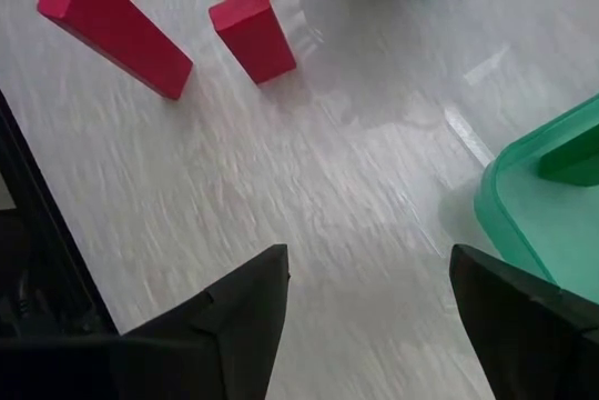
remaining TCP advance to the red block at column 245, row 22 ... 10.6 centimetres
the red block at column 245, row 22 lateral displacement from the fingertips ... left: 5.9 centimetres
the red block at column 245, row 22 vertical offset from gripper line, tool frame ... up: 7.7 centimetres
